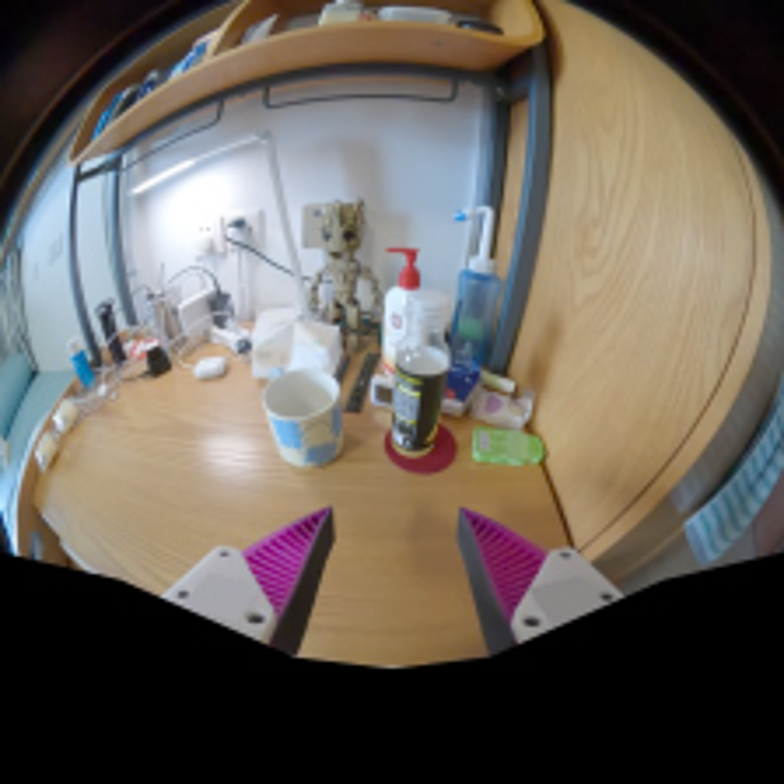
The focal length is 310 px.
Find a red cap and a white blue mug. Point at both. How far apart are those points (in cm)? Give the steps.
Red cap: pixel (411, 274), depth ≈ 35.9 cm
White blue mug: pixel (302, 407), depth ≈ 34.7 cm
Gap across the image ≈ 20.7 cm
Depth gap = 35.9 − 34.7 = 1.2 cm
Total distance = √(gap across the image² + depth gap²) = √(20.7² + 1.2²) = 20.7 cm
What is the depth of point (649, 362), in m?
0.17
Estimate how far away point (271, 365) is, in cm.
42.7
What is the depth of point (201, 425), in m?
0.35
